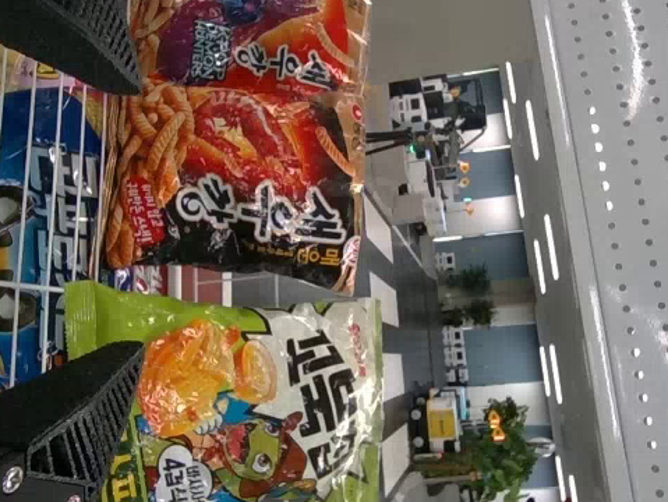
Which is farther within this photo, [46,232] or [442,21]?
[442,21]

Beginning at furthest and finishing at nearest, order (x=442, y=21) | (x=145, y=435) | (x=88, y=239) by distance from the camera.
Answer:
(x=442, y=21) → (x=88, y=239) → (x=145, y=435)

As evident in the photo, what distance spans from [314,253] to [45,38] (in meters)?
0.327

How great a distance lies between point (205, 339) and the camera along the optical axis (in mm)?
392

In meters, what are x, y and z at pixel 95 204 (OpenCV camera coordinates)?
(-0.194, -0.039, 0.453)

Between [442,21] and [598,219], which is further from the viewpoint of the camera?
[442,21]

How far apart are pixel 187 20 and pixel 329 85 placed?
0.434 ft

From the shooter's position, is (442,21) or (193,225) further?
(442,21)

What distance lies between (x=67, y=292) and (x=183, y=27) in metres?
0.238

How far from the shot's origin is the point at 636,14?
16.90 inches

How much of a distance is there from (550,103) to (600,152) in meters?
0.057

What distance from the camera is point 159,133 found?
41.6cm

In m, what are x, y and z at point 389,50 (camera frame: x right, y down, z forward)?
(0.239, -0.860, 2.298)

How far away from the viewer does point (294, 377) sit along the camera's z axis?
416 mm

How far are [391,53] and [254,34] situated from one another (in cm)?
199.2

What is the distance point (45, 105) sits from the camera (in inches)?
17.71

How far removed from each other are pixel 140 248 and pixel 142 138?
0.274ft

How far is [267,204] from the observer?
0.428 metres

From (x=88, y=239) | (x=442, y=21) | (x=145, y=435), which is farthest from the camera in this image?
(x=442, y=21)

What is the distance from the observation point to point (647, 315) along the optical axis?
403 millimetres

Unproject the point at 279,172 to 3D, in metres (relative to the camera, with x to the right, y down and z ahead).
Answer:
(-0.042, -0.062, 0.429)

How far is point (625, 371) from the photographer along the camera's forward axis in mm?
404

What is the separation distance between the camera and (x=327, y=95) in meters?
0.462
